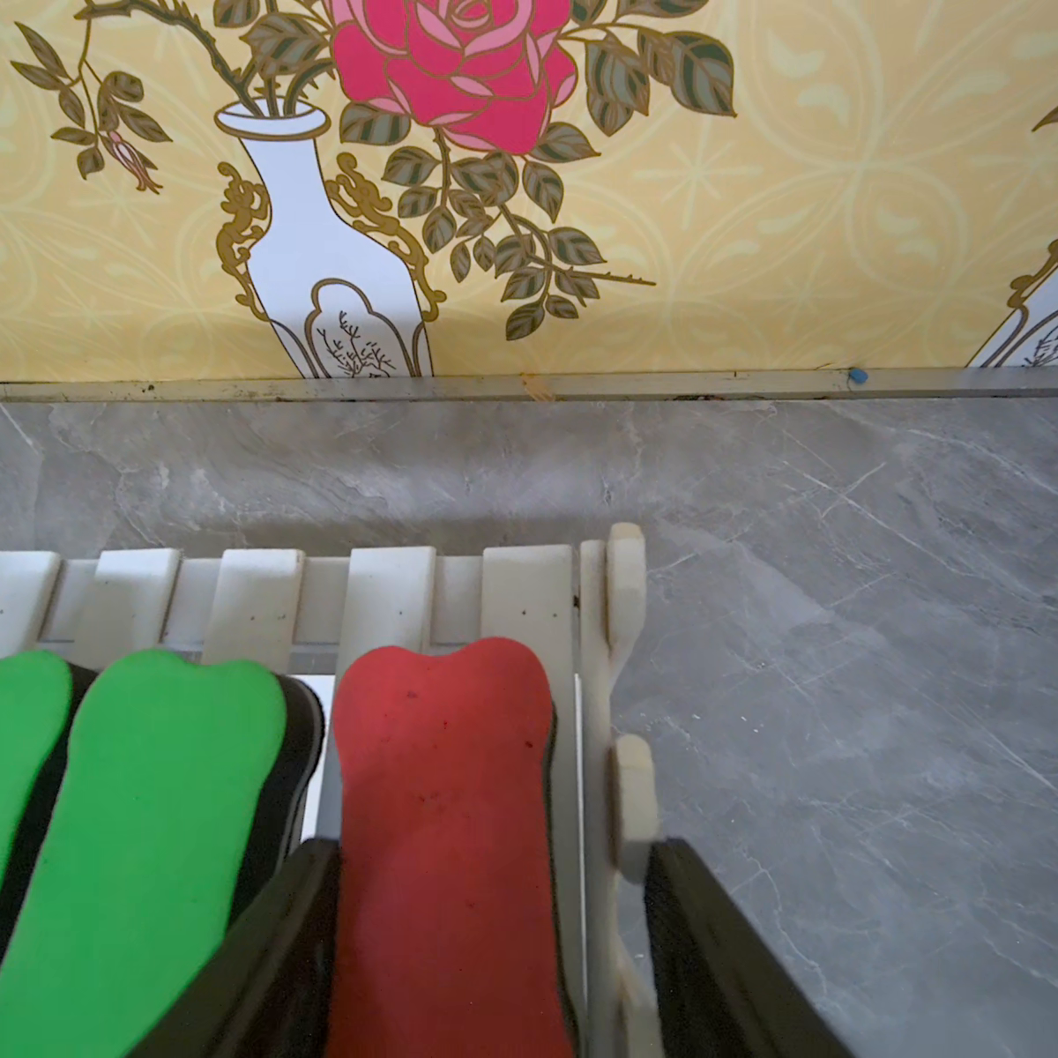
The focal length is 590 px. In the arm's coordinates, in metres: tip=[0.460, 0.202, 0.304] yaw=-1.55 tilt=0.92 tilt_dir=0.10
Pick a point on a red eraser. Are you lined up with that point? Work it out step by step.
Red eraser: at (442, 826)
Where the gripper would land if lowered straight down: (485, 872)
Error right in the picture: about -0.006 m
Error up in the picture: about 0.006 m
Picture right, in the arm's axes = (cos(yaw), sin(yaw)) = (cos(-1.55), sin(-1.55)) = (0.021, -1.000)
Picture up, in the arm's axes = (-sin(yaw), cos(yaw)) = (1.000, 0.021)
Move = error right * picture right + error up * picture up = -0.006 * (0.021, -1.000) + 0.006 * (1.000, 0.021) = (0.006, 0.006) m
Target = tip + move = (0.460, 0.202) + (0.006, 0.006) = (0.466, 0.208) m
Length of the move = sqrt(0.006^2 + 0.006^2) = 0.008 m
Lined up (within 0.02 m)? 0.008 < 0.02, so yes
